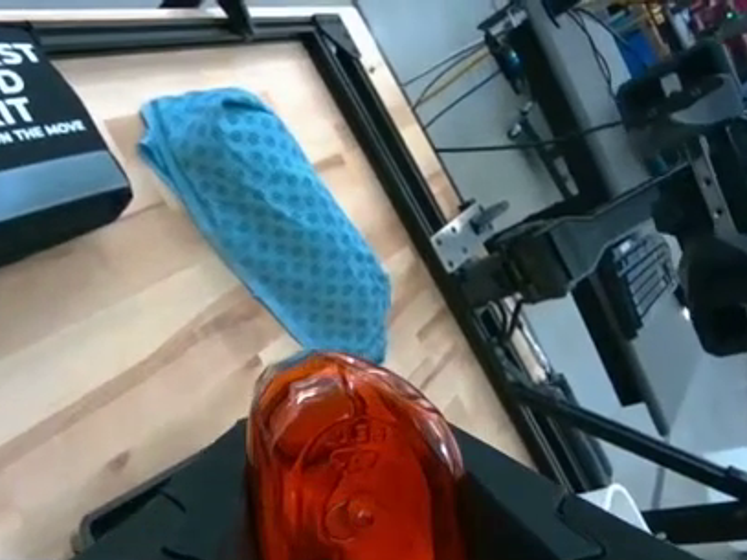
length (the cloth at pixel (224, 155)) ... 0.297 meters
the cloth at pixel (224, 155) grasp width ... 0.103 meters
measured depth of the cloth at pixel (224, 155) ... 0.462 meters
depth reading for the red bottle ... 0.081 meters
d(the cloth at pixel (224, 155), the red bottle at pixel (355, 465)) ... 0.416 meters
